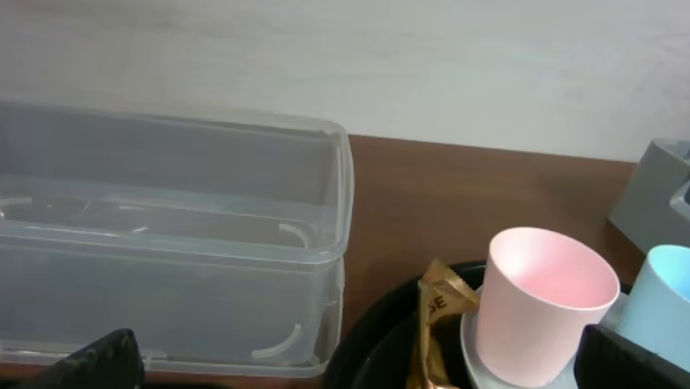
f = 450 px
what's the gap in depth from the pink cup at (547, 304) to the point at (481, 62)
34.7 centimetres
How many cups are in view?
There are two cups in view.
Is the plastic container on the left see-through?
Yes, it is clear plastic.
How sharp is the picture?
Slightly soft and a bit grainy.
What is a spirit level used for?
Checking whether a surface is level or upright.
